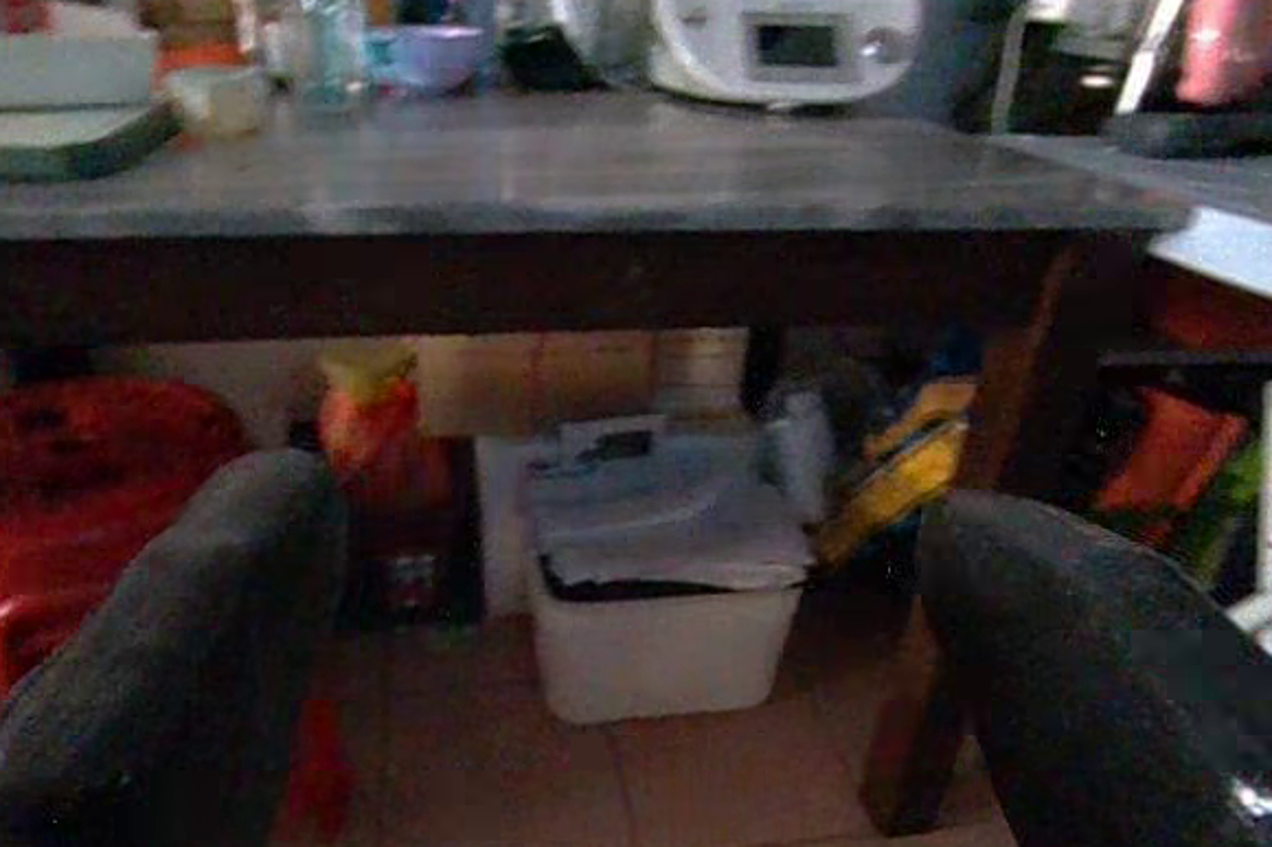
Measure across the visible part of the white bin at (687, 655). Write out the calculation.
Real span ≈ 30.7 cm
Edges: (533, 638), (777, 666)
Span in the image = sqrt((777 - 533)^2 + (666 - 638)^2) = 246 px
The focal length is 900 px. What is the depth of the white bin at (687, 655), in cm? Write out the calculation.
Depth = focal length * real span / span in the image = 900 * 30.7 / 246 = 112.3 cm
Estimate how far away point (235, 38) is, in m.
0.991
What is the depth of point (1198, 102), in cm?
87.3
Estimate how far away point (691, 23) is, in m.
0.900
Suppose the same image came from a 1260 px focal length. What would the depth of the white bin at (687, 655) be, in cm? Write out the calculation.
Depth = focal length * real span / span in the image = 1260 * 30.7 / 246 = 157.2 cm
